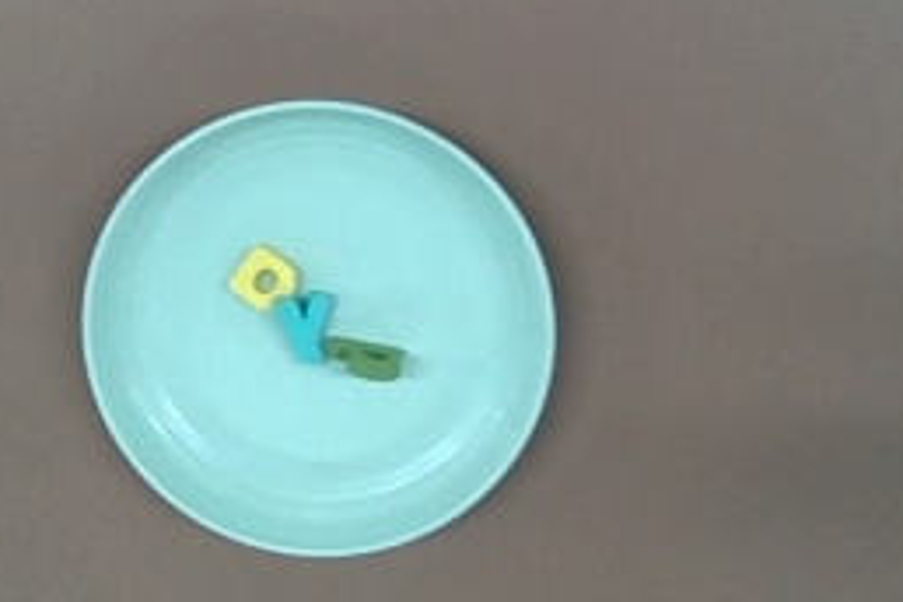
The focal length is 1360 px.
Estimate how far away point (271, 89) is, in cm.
57.9
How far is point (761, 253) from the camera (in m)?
0.575
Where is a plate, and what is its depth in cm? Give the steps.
Pixel: (295, 460)
Edge pixels: (85, 329), (554, 329)
Apparent size = 554 - 85 = 469 px
Real size ~ 19.9 cm
Depth = focal length * real size / apparent size = 1360 * 19.9 / 469 = 57.7 cm
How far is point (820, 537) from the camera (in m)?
0.596
